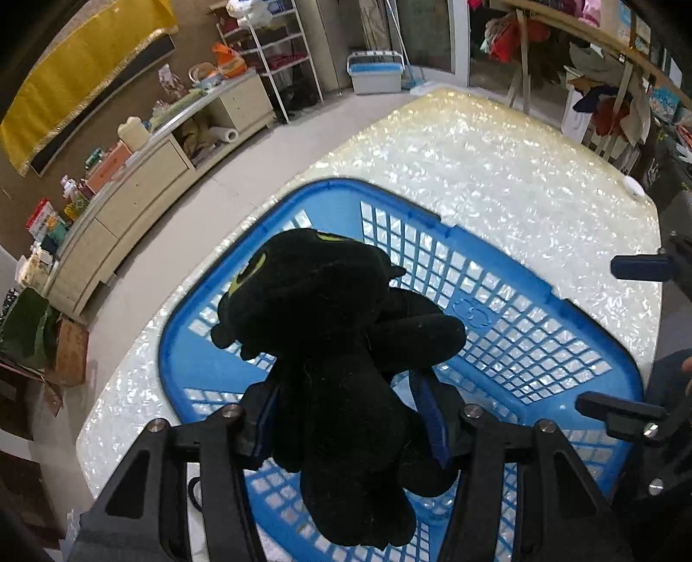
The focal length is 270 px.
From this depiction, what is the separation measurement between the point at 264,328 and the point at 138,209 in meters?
1.449

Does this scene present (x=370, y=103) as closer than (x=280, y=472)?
No

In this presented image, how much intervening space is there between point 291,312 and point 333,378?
2.5cm

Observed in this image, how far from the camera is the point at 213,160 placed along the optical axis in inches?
46.75

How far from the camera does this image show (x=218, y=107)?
107.8cm

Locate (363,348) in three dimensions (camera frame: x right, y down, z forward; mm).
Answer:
(5, 20, 90)

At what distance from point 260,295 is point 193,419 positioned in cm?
9.5

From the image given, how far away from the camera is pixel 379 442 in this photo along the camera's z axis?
0.073 m

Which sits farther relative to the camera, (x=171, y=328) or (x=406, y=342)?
(x=171, y=328)

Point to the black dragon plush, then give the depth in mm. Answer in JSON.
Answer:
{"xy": [333, 329], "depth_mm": 85}

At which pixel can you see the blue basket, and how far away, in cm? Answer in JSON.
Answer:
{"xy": [519, 329], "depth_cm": 14.0}

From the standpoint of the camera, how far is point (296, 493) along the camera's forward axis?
4.55 inches

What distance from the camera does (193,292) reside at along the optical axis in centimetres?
14.3

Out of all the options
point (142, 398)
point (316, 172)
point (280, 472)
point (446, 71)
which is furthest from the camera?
point (446, 71)

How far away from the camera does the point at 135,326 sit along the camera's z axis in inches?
34.08

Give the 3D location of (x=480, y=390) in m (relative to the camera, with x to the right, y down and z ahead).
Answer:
(0.115, 0.090, 0.202)

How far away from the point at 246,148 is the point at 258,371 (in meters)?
1.475

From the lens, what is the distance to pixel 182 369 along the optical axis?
13.2 cm

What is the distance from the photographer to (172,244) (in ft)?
3.382
